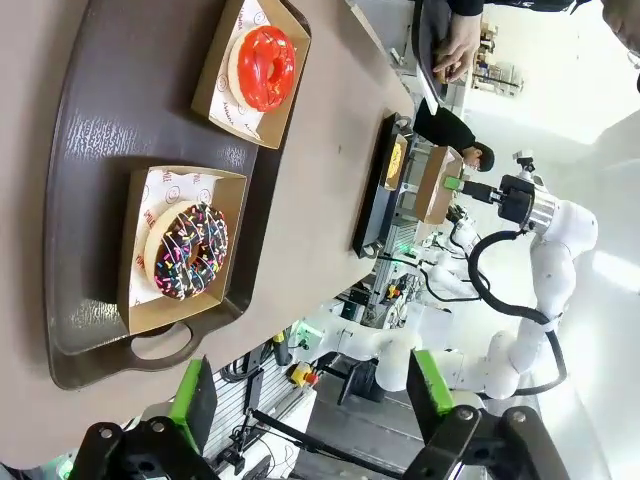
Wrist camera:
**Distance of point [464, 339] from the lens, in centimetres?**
approximately 408.9 cm

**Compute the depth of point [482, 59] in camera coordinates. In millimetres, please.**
approximately 3950 mm

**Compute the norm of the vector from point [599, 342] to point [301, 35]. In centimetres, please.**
approximately 320.4 cm

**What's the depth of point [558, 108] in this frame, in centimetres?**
approximately 376.7 cm

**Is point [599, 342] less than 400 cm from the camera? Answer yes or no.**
yes

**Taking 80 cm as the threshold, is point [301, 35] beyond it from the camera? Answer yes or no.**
no

